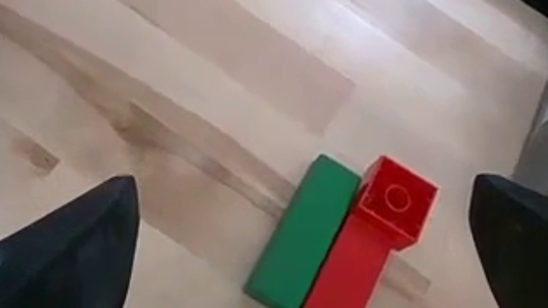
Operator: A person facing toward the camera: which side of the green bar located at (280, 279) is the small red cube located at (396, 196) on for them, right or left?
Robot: left
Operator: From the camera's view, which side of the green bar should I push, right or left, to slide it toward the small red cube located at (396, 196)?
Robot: left
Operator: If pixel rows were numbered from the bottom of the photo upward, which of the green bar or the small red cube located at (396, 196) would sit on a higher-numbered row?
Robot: the small red cube
